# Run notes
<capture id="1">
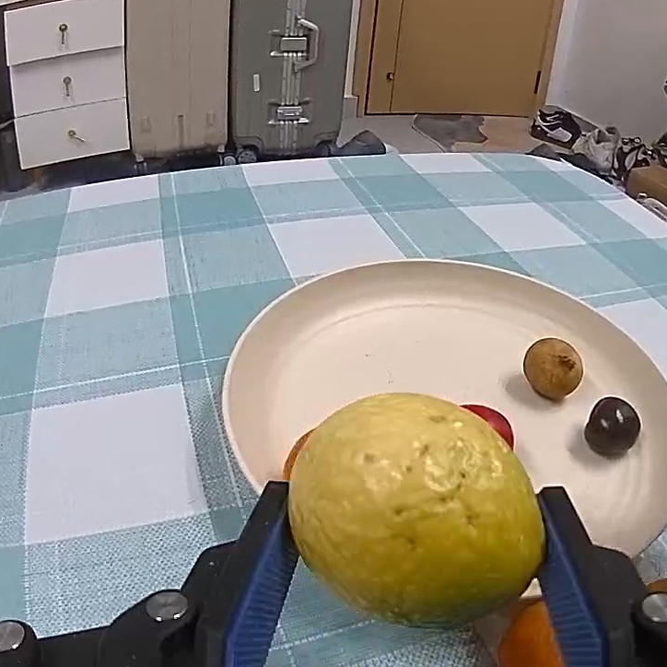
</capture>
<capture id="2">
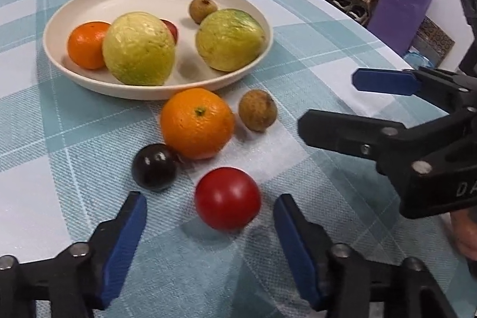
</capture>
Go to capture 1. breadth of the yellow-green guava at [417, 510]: 4.6 cm
